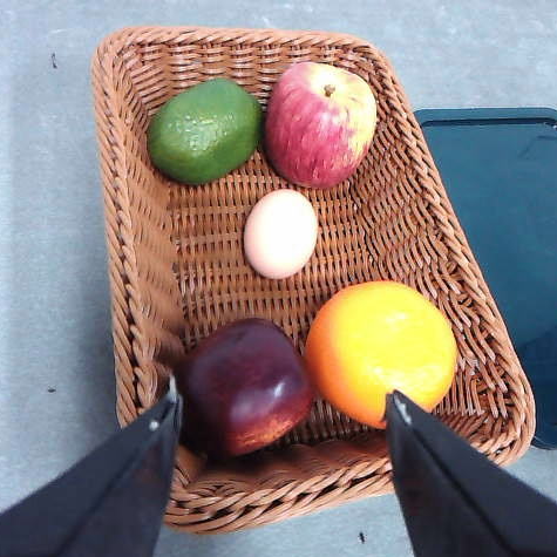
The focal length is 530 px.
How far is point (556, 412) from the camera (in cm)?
33.6
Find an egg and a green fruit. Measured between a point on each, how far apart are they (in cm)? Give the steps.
Egg: pixel (282, 222), depth ≈ 30.8 cm
Green fruit: pixel (204, 131), depth ≈ 31.3 cm
Offset across the image ≈ 7.0 cm
Depth offset = 31.3 − 30.8 = 0.5 cm
Distance = √(offset across the image² + depth offset²) = √(7.0² + 0.5²) = 7.0 cm
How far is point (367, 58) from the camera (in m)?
0.373
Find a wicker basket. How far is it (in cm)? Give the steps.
Location: (183, 282)
Edges: (110, 261), (463, 235)
Size in the image = √((463 − 110)² + (261 − 235)²) = 354 px
Physical size ≈ 19.6 cm
Depth = focal length × physical size / size in the image = 530 × 19.6 / 354 = 29.3 cm
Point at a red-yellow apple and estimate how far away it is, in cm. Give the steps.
Location: (321, 120)
Edges: (300, 185), (336, 68)
Size in the image = √((336 − 300)² + (185 − 68)²) = 122 px
Physical size ≈ 7.5 cm
Depth = focal length × physical size / size in the image = 530 × 7.5 / 122 = 32.6 cm
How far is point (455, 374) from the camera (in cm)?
29.3
